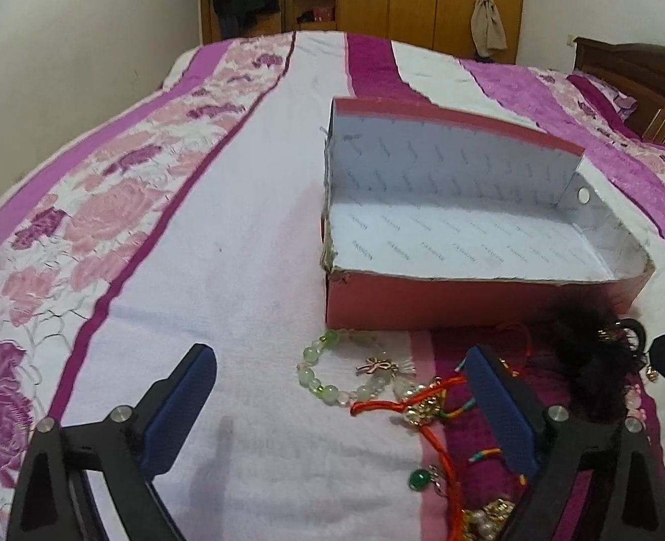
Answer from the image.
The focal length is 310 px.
### From the camera's point of view, which is nearer: the spot at pixel (414,68) or the spot at pixel (469,34)?
spot at pixel (414,68)

### Tell me the distance from the viewpoint to the spot at pixel (518,432). Use millimeters. Number only.
65

### Find the depth of the spot at pixel (469,209). Use millimeters. Number only.
268

### In the actual world, the spot at pixel (198,242) is how far from the spot at pixel (205,248)? Use millimeters. Number only.
11

### Which of the spot at pixel (314,137) and the spot at pixel (205,248) is the camera farther from?
spot at pixel (314,137)

